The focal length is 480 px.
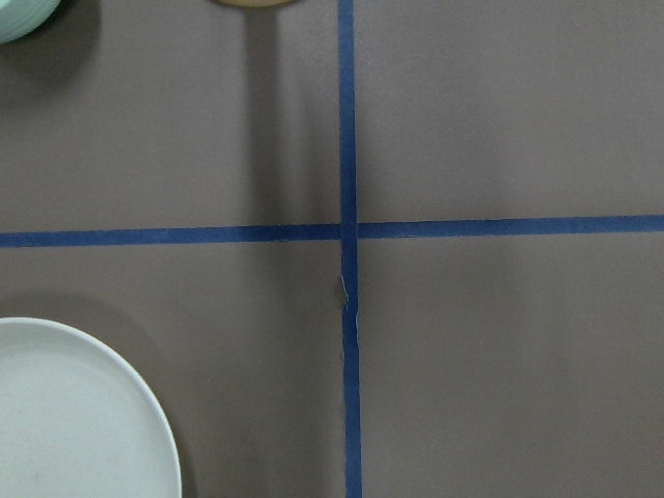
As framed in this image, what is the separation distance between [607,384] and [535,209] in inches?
4.45

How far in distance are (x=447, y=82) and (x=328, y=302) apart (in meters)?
0.157

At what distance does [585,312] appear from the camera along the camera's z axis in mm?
289

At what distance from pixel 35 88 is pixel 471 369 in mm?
335

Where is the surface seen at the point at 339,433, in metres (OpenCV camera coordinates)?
(0.004, 0.114, 0.293)

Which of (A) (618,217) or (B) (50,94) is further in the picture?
(B) (50,94)

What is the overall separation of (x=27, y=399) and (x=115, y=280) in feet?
0.304

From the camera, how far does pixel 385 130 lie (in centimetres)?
30.3

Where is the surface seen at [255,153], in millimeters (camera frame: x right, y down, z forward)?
(-50, -60, 306)

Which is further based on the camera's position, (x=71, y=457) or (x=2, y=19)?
(x=71, y=457)

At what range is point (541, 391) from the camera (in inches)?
11.35

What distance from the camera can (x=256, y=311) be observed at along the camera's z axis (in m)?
0.301

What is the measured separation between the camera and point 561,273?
29.1 cm

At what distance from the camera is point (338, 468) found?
0.292 meters

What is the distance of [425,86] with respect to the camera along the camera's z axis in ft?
0.993

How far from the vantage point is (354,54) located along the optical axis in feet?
1.006

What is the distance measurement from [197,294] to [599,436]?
0.259 m

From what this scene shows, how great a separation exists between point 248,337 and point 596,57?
27.8cm

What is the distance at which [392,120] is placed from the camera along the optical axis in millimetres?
303

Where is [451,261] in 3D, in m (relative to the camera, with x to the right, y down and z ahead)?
(0.073, 0.009, 0.295)
